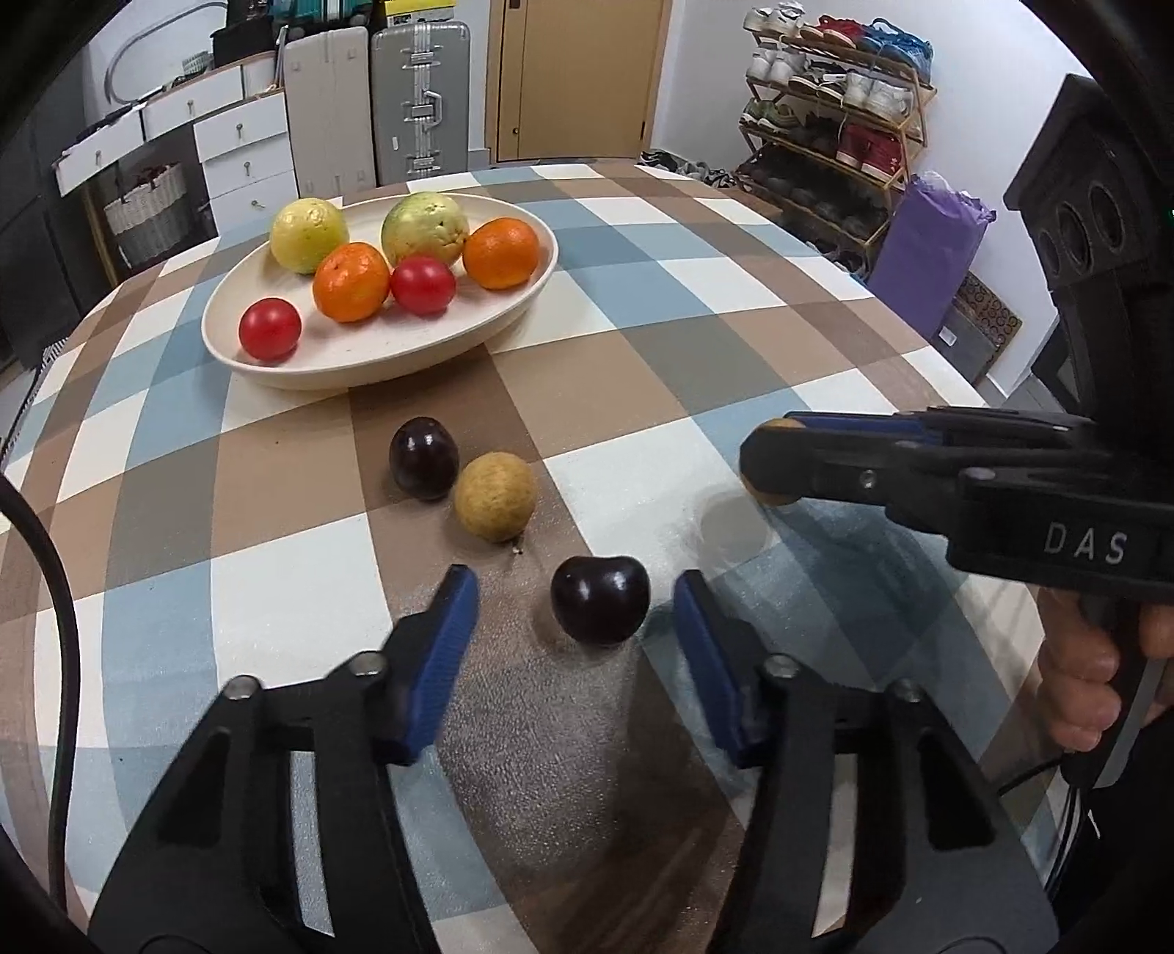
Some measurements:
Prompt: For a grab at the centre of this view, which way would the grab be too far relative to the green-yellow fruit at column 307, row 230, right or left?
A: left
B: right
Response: B

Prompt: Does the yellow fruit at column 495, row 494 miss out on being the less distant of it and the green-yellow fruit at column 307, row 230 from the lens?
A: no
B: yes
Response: A

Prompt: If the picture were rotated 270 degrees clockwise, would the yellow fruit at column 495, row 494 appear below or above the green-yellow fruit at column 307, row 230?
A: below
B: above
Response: B

